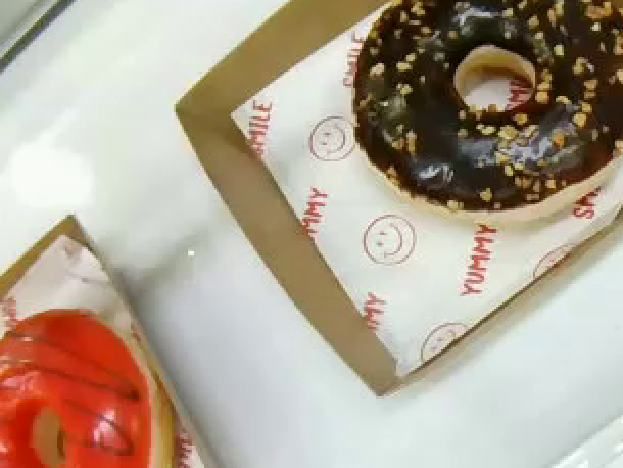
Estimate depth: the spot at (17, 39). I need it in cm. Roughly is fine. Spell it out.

thirty-two centimetres

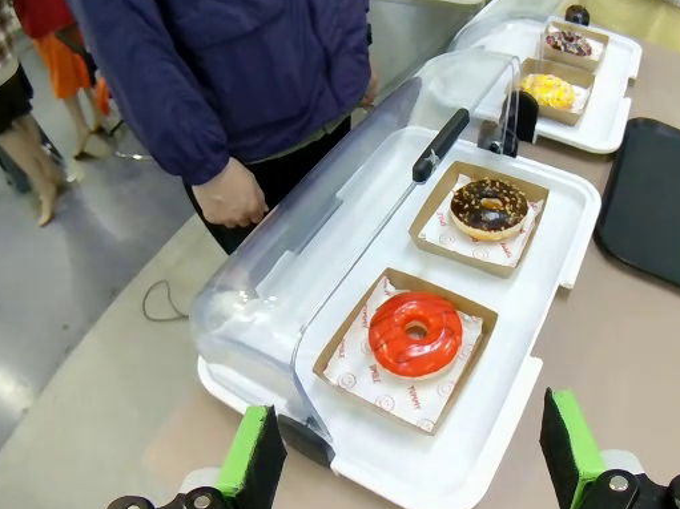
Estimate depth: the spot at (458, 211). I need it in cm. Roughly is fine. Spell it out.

fifty-six centimetres

